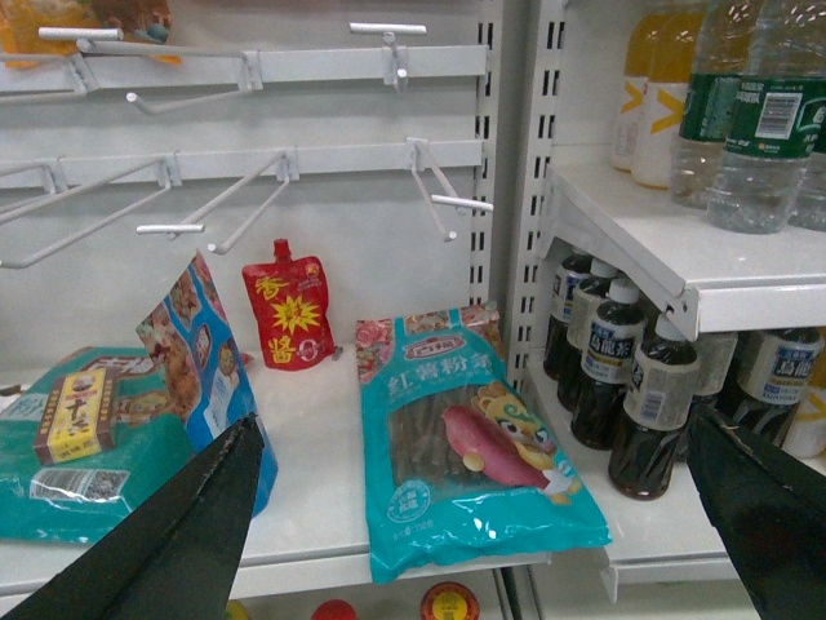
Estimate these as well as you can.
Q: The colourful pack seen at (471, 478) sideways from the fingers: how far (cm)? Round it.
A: Right 4 centimetres.
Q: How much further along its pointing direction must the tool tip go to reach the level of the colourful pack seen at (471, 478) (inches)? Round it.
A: 10 inches.
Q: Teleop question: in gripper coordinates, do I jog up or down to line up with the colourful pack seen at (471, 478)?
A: Down.
